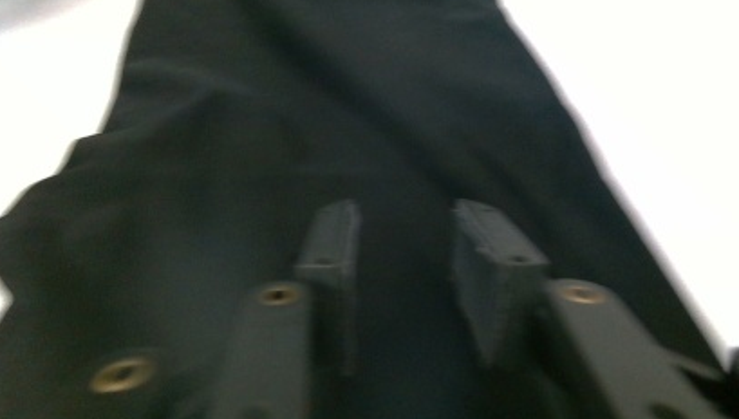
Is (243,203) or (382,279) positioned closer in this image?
(382,279)

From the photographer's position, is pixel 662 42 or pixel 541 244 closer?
pixel 541 244

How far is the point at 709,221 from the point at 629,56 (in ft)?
0.297

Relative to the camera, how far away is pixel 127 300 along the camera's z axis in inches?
5.30

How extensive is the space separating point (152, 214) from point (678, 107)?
223 mm

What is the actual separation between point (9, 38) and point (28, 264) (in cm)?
18.5

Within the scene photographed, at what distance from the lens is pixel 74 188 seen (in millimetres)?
165

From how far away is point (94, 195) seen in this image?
163 millimetres

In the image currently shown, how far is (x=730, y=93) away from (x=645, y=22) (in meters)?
0.055

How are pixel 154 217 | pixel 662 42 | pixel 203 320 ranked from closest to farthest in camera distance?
pixel 203 320 → pixel 154 217 → pixel 662 42

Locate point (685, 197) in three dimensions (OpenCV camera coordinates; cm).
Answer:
(11.6, -0.4, 14.3)

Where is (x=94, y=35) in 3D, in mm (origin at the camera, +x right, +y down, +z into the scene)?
(-166, -106, 235)

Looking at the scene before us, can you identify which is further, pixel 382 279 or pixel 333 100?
pixel 333 100

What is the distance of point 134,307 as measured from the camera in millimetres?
132

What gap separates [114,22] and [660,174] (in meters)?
0.301

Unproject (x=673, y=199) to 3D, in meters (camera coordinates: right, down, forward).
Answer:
(0.112, -0.004, 0.143)

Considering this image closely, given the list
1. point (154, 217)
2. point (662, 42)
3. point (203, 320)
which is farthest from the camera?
point (662, 42)

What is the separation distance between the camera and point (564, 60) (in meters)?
0.189

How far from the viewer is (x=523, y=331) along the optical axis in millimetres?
71

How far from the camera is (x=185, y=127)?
0.573ft

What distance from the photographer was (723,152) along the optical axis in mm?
151

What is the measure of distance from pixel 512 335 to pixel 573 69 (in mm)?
162

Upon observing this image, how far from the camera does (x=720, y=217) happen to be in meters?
0.137
